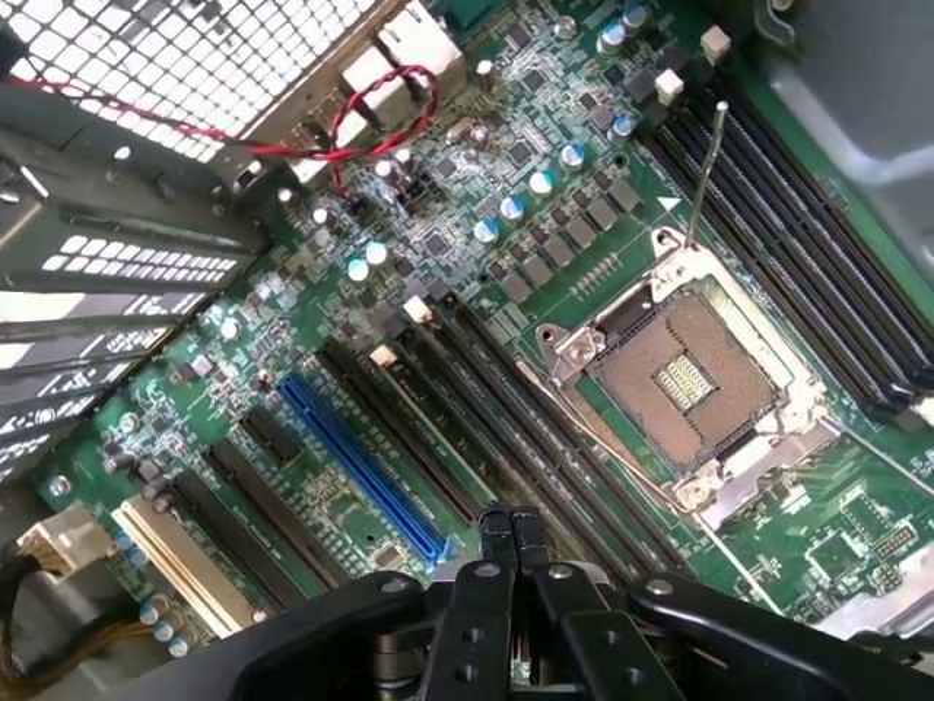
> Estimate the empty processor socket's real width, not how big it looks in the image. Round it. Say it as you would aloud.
five centimetres
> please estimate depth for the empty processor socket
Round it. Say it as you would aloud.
twenty-two centimetres
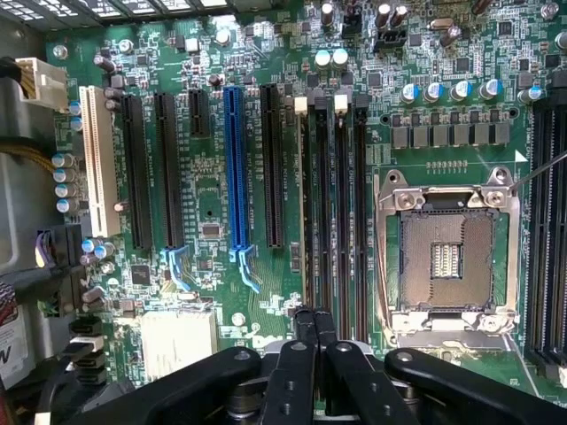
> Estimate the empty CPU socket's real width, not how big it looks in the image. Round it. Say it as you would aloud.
five centimetres
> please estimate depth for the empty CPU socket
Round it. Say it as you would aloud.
nineteen centimetres
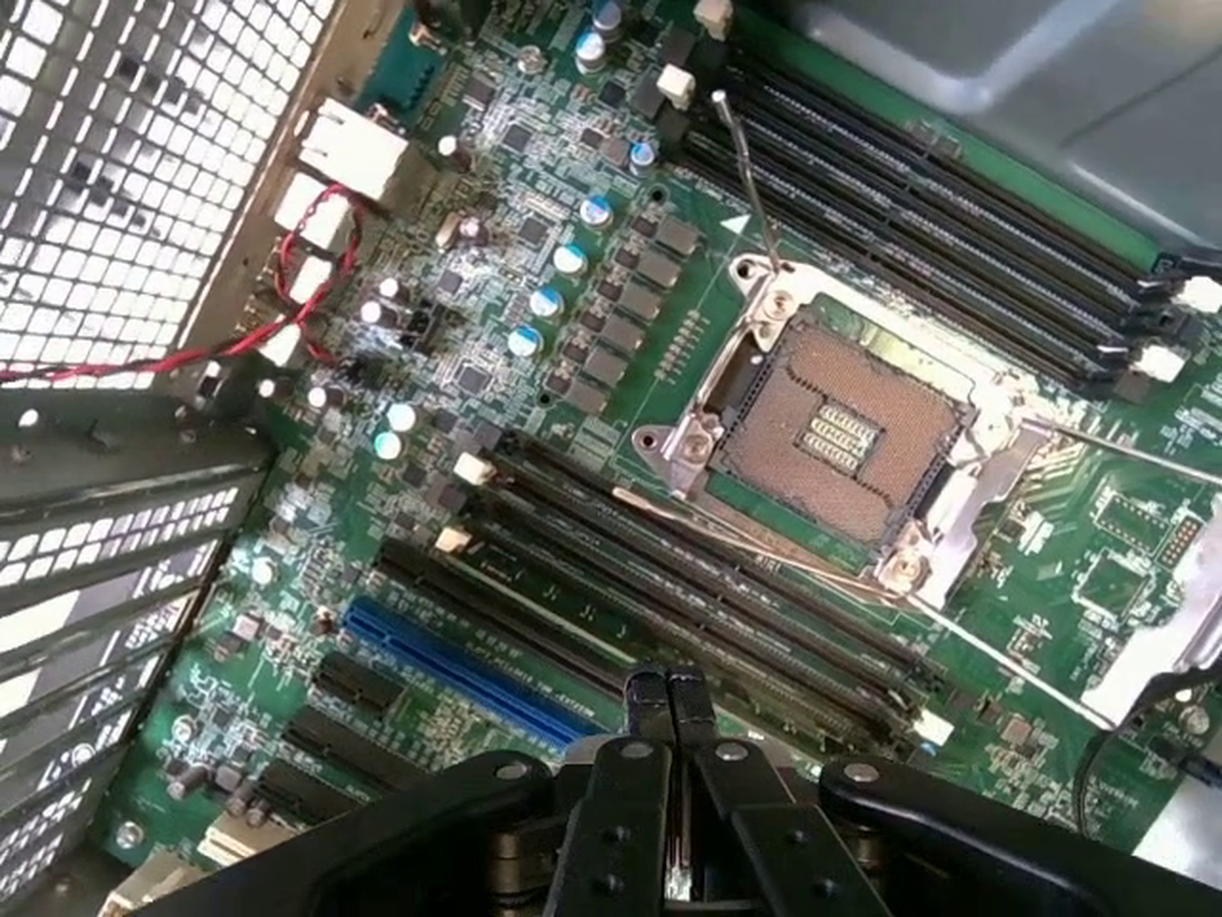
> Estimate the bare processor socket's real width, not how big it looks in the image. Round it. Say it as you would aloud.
six centimetres
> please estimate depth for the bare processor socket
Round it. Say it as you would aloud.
twenty-two centimetres
